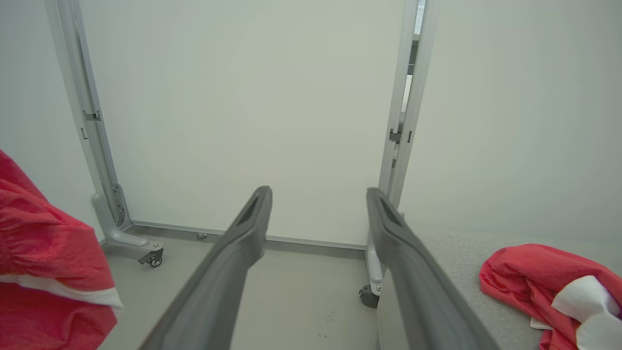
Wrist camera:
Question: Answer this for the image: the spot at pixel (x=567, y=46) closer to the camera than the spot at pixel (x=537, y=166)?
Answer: Yes

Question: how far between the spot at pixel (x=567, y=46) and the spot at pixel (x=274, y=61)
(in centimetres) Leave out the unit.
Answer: 76.3

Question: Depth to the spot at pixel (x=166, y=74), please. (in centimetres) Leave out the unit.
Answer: 71.6

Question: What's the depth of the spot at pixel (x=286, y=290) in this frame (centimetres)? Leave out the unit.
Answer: 74.0

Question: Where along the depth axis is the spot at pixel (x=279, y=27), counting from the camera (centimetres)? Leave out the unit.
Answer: 64.0

